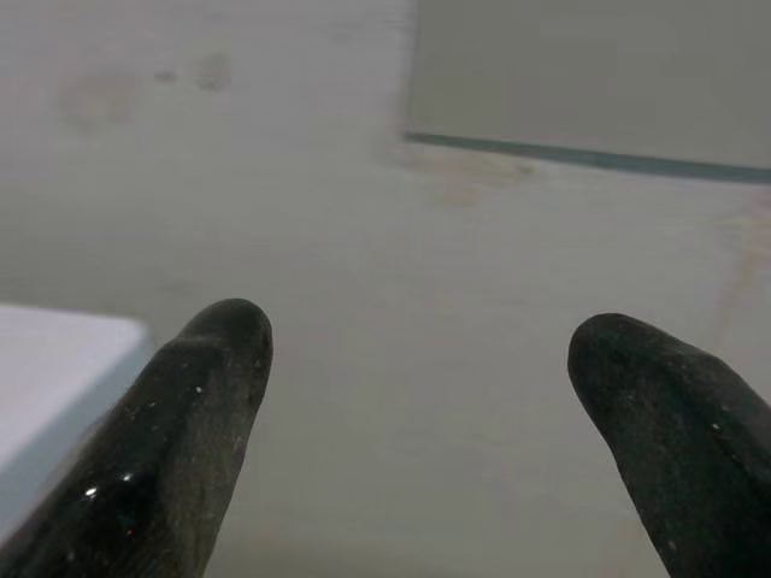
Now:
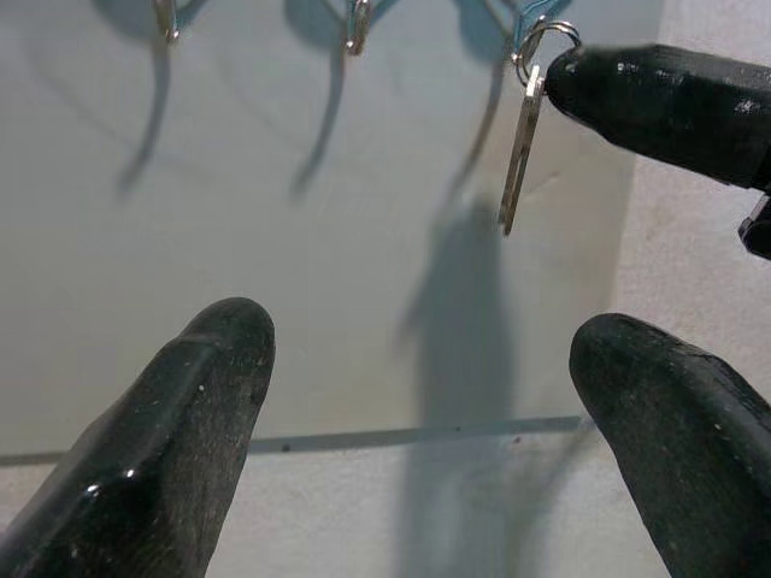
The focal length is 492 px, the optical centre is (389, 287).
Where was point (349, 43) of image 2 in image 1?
out of view
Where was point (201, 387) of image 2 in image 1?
on the gripper
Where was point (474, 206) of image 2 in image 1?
out of view
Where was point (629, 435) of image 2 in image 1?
on the gripper
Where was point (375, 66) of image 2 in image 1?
out of view
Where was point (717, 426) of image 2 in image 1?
on the gripper
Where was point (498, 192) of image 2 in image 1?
out of view
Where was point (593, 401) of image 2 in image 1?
on the gripper
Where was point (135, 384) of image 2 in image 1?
on the gripper
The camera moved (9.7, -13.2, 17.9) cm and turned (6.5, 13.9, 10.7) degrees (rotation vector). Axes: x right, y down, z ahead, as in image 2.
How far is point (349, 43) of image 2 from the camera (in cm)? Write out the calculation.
In image 1: out of view, so can't triangulate
Estimated depth ≈ 17.8 cm
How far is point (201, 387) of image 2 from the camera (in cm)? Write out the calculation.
In image 1: it moves with the camera, so can't triangulate
Estimated depth ≈ 6.6 cm
